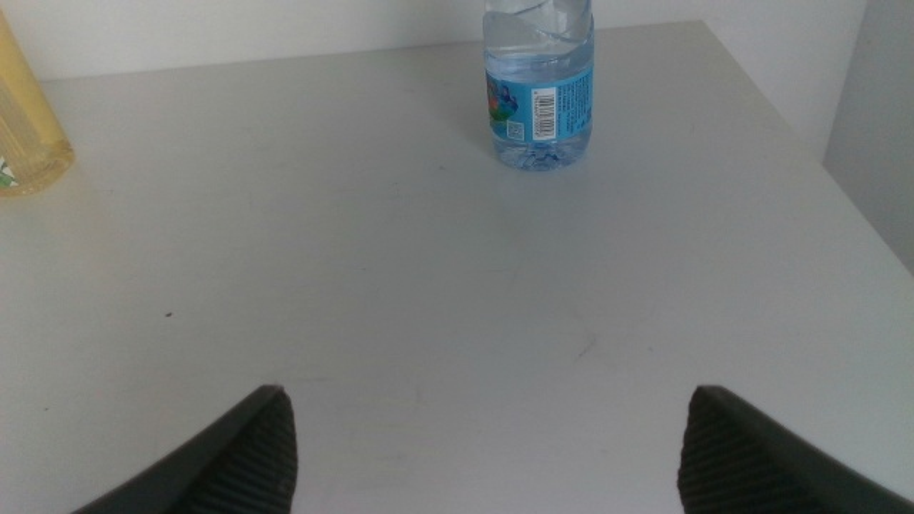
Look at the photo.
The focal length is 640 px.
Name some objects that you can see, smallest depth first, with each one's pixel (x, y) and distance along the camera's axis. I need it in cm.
clear plastic water bottle: [539, 54], 36.2 cm
yellow bottle: [34, 150], 45.6 cm

